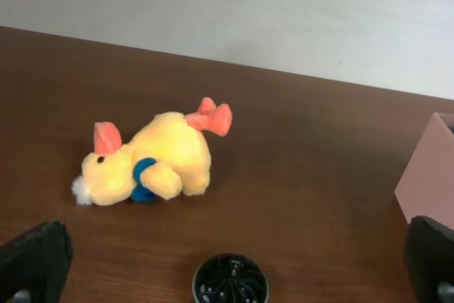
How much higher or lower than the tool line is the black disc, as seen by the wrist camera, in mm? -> Down 136 mm.
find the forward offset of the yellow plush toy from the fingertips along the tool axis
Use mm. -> Approx. 177 mm.
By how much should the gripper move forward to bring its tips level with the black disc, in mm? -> Approx. 91 mm.
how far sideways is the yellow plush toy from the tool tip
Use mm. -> Left 76 mm.
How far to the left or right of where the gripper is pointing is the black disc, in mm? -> Left 6 mm.
